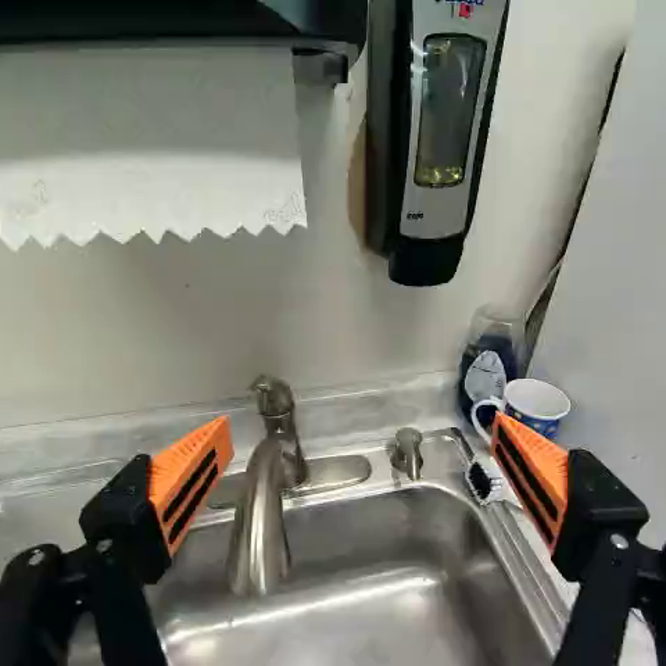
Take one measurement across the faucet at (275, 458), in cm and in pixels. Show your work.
Real span ≈ 23.2 cm
Edges: (257, 594), (285, 385)
Span in pixels = √((285 - 257)² + (594 - 385)²) = 211 px
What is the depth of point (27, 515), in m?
0.478
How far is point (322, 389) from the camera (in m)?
0.585
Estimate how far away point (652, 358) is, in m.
0.359
